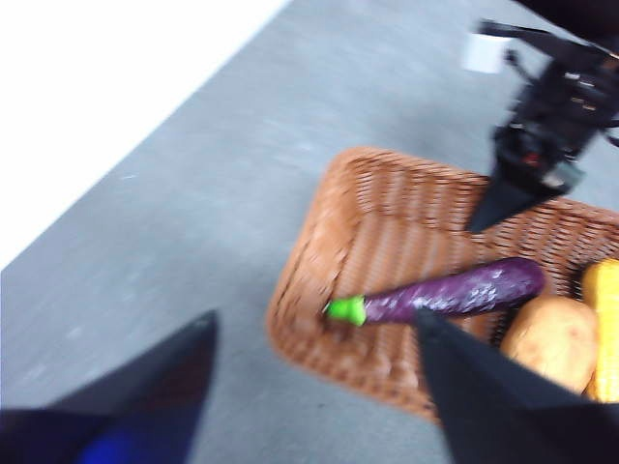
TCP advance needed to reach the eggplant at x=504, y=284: 23 cm
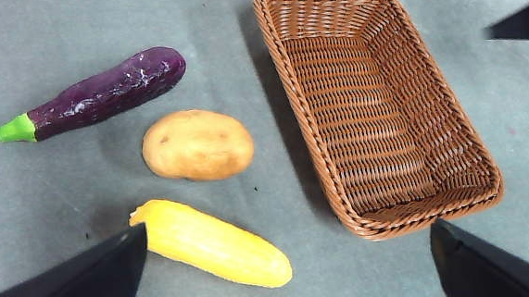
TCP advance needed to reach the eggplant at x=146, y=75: 27 cm
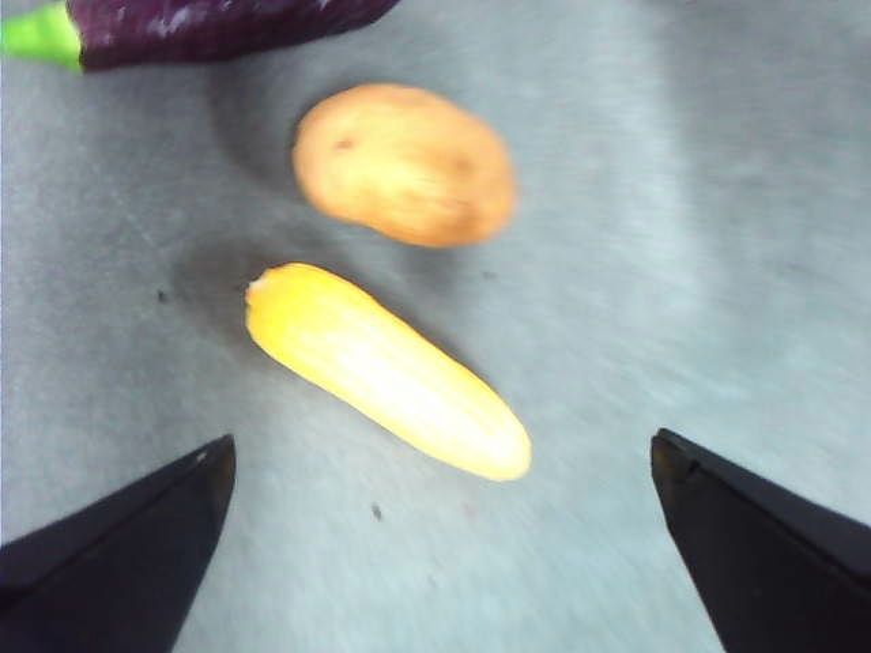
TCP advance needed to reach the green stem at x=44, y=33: 14 cm
